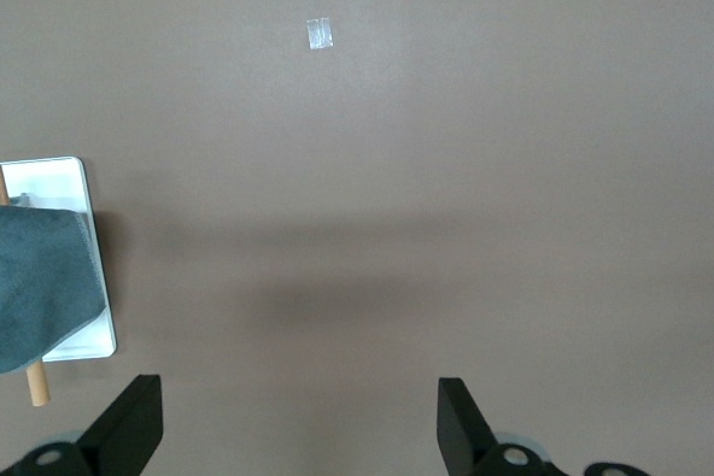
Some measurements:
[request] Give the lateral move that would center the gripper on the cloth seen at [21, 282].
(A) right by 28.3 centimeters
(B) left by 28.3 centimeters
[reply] (B)
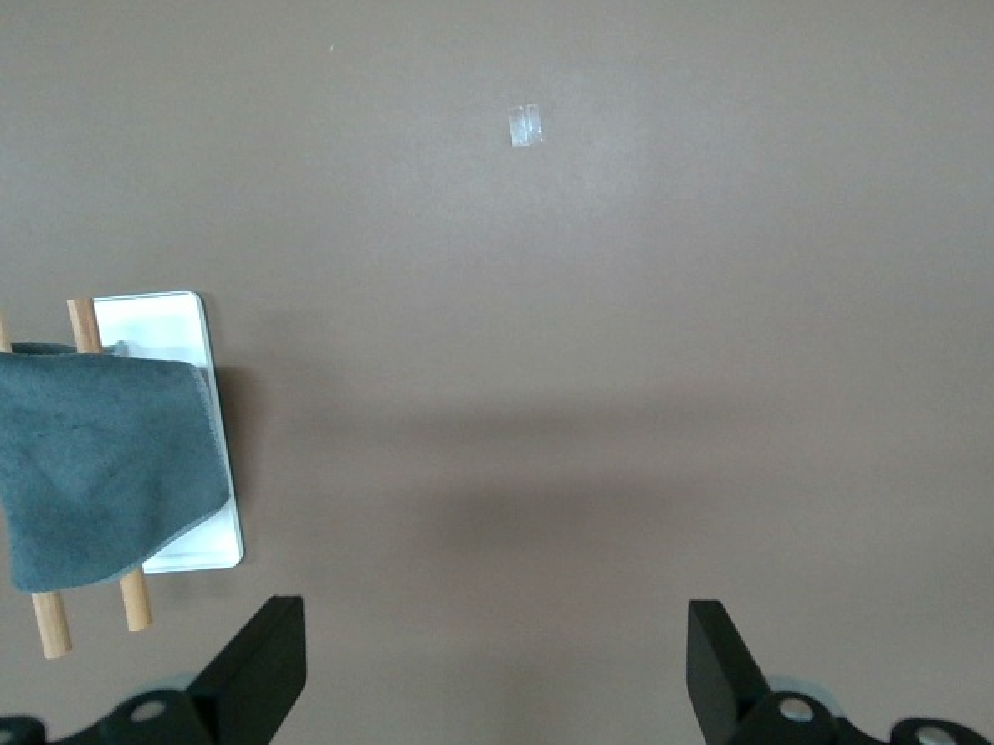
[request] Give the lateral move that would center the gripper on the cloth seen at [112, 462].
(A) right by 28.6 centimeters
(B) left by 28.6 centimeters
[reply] (B)
